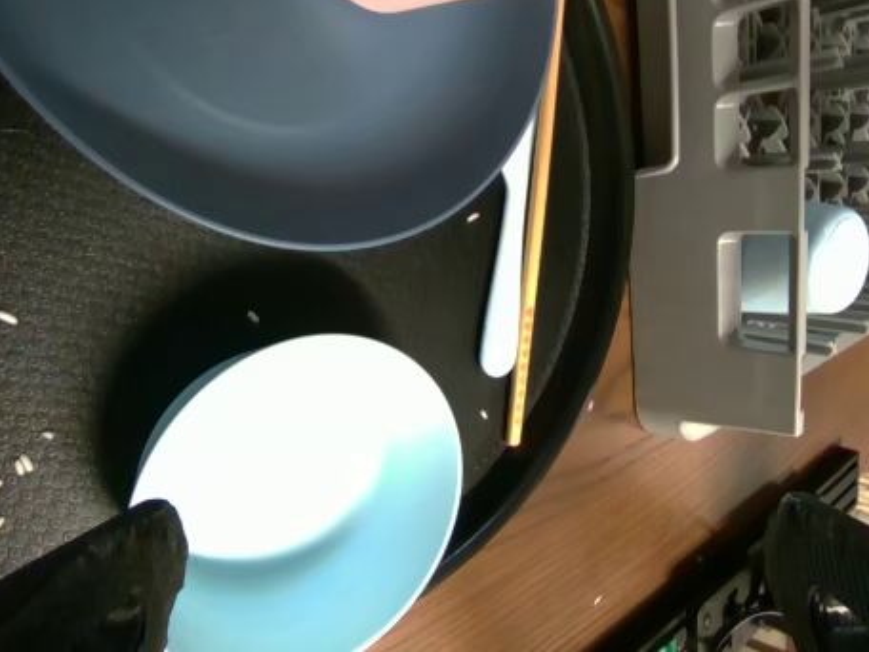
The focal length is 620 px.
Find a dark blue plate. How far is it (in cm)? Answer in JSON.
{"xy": [244, 98], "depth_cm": 22.2}
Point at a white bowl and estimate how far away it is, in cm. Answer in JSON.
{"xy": [302, 481], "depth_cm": 25.0}
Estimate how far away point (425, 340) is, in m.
0.285
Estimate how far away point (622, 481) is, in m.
0.401
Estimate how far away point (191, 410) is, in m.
0.180
